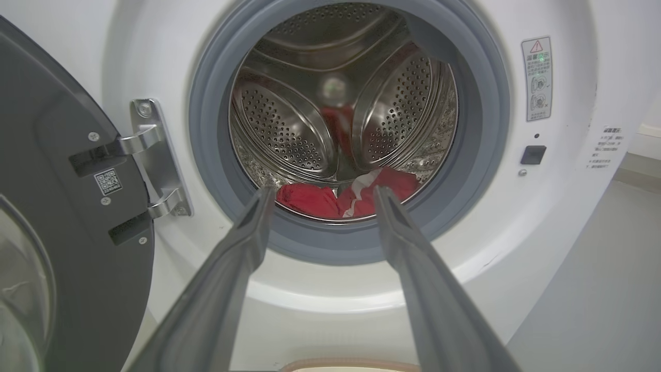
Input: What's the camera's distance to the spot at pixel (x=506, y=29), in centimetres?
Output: about 22.2 centimetres
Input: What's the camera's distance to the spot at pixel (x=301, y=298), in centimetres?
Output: about 39.6 centimetres
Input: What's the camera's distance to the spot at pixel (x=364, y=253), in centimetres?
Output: about 36.0 centimetres
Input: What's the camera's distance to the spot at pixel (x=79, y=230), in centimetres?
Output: about 21.2 centimetres
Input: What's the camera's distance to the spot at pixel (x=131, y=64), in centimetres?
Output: about 23.5 centimetres
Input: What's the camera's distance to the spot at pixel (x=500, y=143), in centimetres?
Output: about 27.7 centimetres
